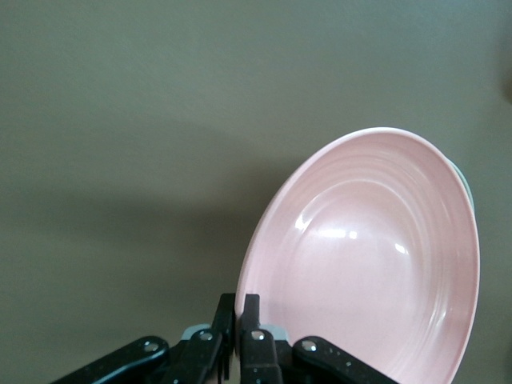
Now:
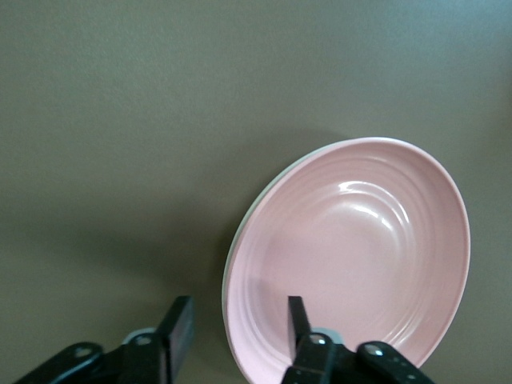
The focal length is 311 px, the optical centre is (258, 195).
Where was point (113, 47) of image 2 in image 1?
[226, 114]
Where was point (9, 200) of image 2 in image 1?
[176, 226]
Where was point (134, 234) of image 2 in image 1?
[251, 235]
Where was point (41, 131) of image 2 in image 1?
[189, 178]
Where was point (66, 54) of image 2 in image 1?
[199, 124]
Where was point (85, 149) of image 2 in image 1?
[216, 184]
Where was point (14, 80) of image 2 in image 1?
[172, 148]
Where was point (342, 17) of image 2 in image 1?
[371, 57]
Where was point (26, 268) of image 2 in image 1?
[190, 267]
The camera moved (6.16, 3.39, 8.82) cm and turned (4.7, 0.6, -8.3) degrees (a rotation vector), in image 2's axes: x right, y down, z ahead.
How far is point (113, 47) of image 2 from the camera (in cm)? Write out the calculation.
Match in image 1: (226, 114)
Lens distortion: small
With the camera's turn undone = (226, 114) rotated by (-4.7, -0.6, 8.3) degrees = (233, 137)
Shift in x = 233 - 113 = 120 px
Pixels from centre = 233 - 258 = -25 px
Depth = (focal length * move right - pixels from centre * move ahead) / shift = (311 * 6.16 - (-25) * 8.82) / 120 = (1915.76 - (-220.5)) / 120 = 2136.26 / 120 = 17.8 cm
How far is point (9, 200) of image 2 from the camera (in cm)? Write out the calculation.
Match in image 1: (176, 226)
Lens distortion: small
With the camera's turn undone = (176, 226) rotated by (-4.7, -0.6, 8.3) degrees = (166, 239)
Shift in x = 166 - 9 = 157 px
Pixels from centre = 166 - 258 = -92 px
Depth = (focal length * move right - pixels from centre * move ahead) / shift = (311 * 6.16 - (-92) * 8.82) / 157 = (1915.76 - (-811.44)) / 157 = 2727.2 / 157 = 17.4 cm
